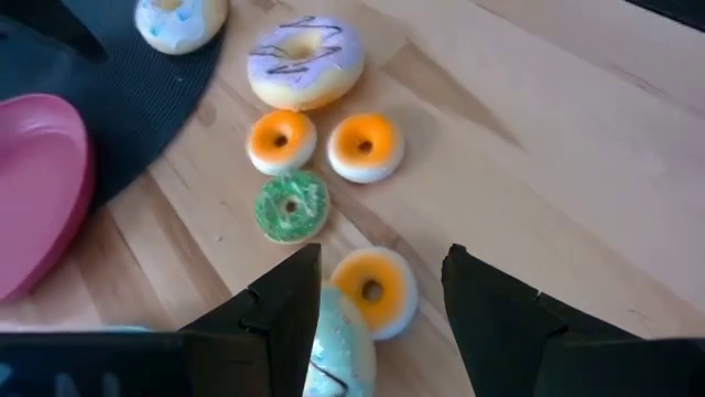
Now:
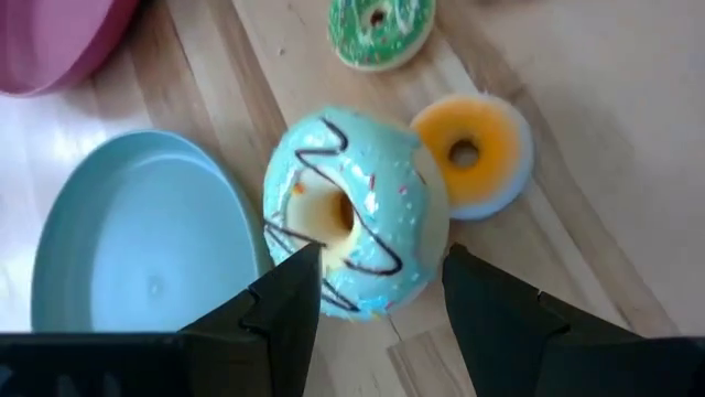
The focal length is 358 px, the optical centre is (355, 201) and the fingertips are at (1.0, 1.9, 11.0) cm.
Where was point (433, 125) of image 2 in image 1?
[346, 275]
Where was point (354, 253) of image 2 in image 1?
[312, 389]
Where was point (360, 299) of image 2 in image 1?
out of view
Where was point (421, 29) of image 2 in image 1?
[322, 211]
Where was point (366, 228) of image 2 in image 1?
[317, 367]
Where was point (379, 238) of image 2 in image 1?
[327, 372]
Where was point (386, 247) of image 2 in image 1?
[333, 377]
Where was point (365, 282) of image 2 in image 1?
out of view
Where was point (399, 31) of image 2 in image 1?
[308, 215]
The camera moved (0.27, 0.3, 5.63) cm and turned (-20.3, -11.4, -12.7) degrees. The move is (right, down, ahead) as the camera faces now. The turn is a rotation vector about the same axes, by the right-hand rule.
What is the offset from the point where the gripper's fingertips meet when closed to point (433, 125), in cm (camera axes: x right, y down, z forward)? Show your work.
Same point in image 1: (346, 275)
Lens distortion: small
Corrected for the turn = (346, 275) rotated by (20.3, 11.4, 12.7) degrees = (416, 152)
Disparity in y = 152 - 125 = 27 px
Pixels from centre = 152 - 201 = -49 px
Depth = (focal length * move down - pixels from centre * move ahead) / disparity = (358 * 0.3 - (-49) * 5.63) / 27 = (107.4 - (-275.87)) / 27 = 383.27 / 27 = 14.2 cm
Right of the camera = (x - centre x) * depth / focal length = (433 - 355) * 14.2 / 358 = 3.1 cm
Down from the camera = (y - centre y) * depth / focal length = (125 - 201) * 14.2 / 358 = -3.0 cm
From the fingertips = (right, down, depth) - fingertips = (3.1, -3.0, 14.2) - (1.0, 1.9, 11.0) = (2.1, -4.9, 3.2) cm
If I closed now, would that point be between the fingertips? no
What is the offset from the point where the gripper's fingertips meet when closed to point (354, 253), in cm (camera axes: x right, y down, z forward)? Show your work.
Same point in image 1: (312, 389)
Lens distortion: small, but there's too little parallax to triangulate reliably
Depth by eye ~ 11.7 cm
Right of the camera = (x - centre x) * depth / focal length = (354 - 355) * 11.7 / 358 = 0.0 cm
Down from the camera = (y - centre y) * depth / focal length = (253 - 201) * 11.7 / 358 = 1.7 cm
From the fingertips = (right, down, depth) - fingertips = (0.0, 1.7, 11.7) - (1.0, 1.9, 11.0) = (-1.0, -0.2, 0.7) cm
If I closed now, would that point be between the fingertips? maybe
